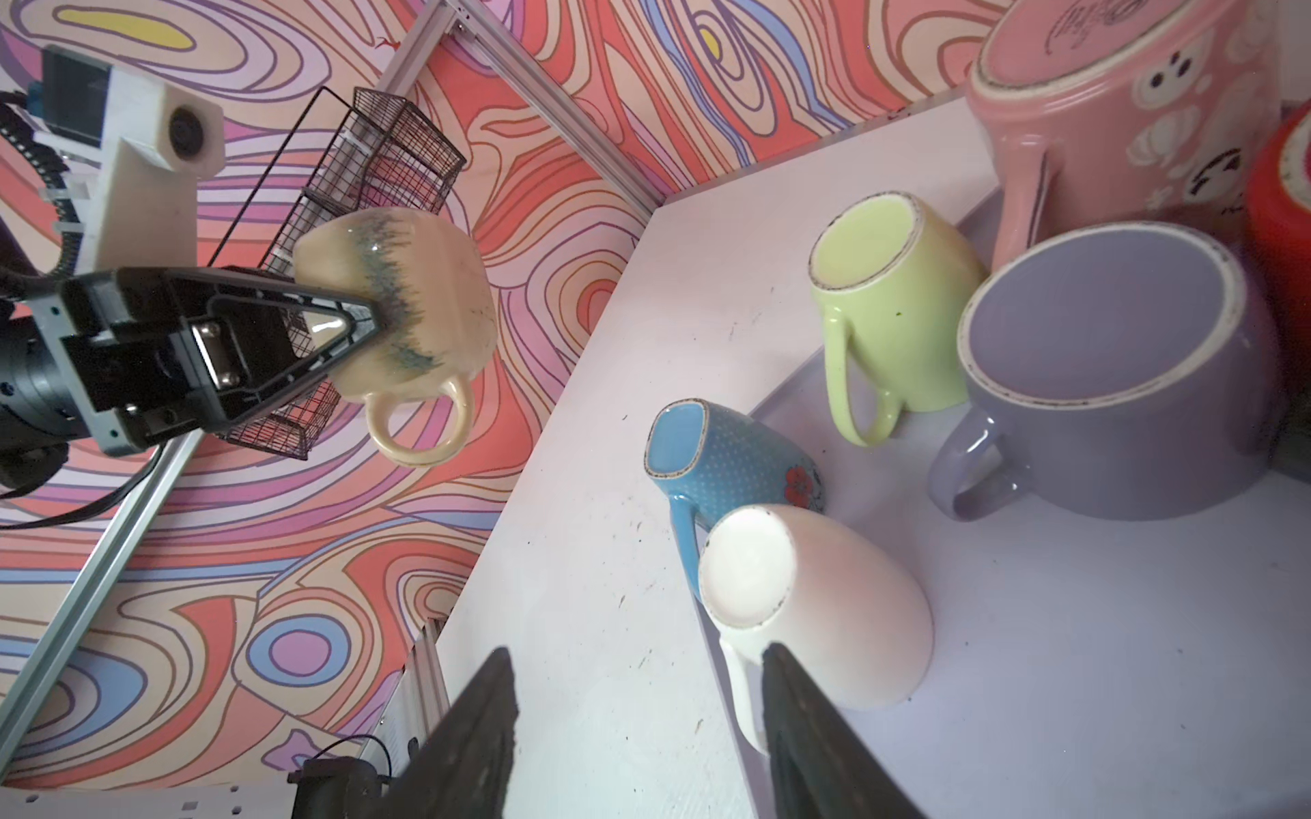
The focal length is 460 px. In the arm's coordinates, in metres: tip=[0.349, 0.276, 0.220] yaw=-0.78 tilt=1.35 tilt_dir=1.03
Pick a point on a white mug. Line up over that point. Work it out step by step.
White mug: at (803, 587)
Going straight down, the gripper lands at: (963, 779)
Error right in the image: about -0.004 m
Error up in the image: about 0.051 m
Image right, in the arm's axes = (cos(yaw), sin(yaw)) = (cos(-0.78), sin(-0.78)) = (0.711, -0.703)
Image up, in the arm's axes = (-sin(yaw), cos(yaw)) = (0.703, 0.711)
Move = error right * image right + error up * image up = -0.004 * (0.711, -0.703) + 0.051 * (0.703, 0.711) = (0.033, 0.039) m
New position = tip + move = (0.349, 0.276) + (0.033, 0.039) = (0.382, 0.315) m
Length of the move = sqrt(0.033^2 + 0.039^2) = 0.051 m
Lined up before moving (within 0.02 m)? 0.051 >= 0.02, so no
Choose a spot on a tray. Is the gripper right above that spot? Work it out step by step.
Tray: at (1113, 692)
Going straight down, the gripper lands at: (963, 779)
Error right in the image: about 0.064 m
Error up in the image: about 0.020 m
Image right, in the arm's axes = (cos(yaw), sin(yaw)) = (cos(-0.78), sin(-0.78)) = (0.711, -0.703)
Image up, in the arm's axes = (-sin(yaw), cos(yaw)) = (0.703, 0.711)
Move = error right * image right + error up * image up = 0.064 * (0.711, -0.703) + 0.020 * (0.703, 0.711) = (0.060, -0.031) m
New position = tip + move = (0.349, 0.276) + (0.060, -0.031) = (0.409, 0.245) m
Length of the move = sqrt(0.060^2 + (-0.031)^2) = 0.068 m
Lined up (within 0.02 m)? 0.068 >= 0.02, so no
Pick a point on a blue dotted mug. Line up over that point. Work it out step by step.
Blue dotted mug: at (721, 462)
Going straight down, the gripper lands at: (963, 779)
Error right in the image: about -0.035 m
Error up in the image: about 0.131 m
Image right, in the arm's axes = (cos(yaw), sin(yaw)) = (cos(-0.78), sin(-0.78)) = (0.711, -0.703)
Image up, in the arm's axes = (-sin(yaw), cos(yaw)) = (0.703, 0.711)
Move = error right * image right + error up * image up = -0.035 * (0.711, -0.703) + 0.131 * (0.703, 0.711) = (0.067, 0.118) m
New position = tip + move = (0.349, 0.276) + (0.067, 0.118) = (0.416, 0.394) m
Length of the move = sqrt(0.067^2 + 0.118^2) = 0.136 m
Lined up before moving (within 0.02 m)? 0.136 >= 0.02, so no
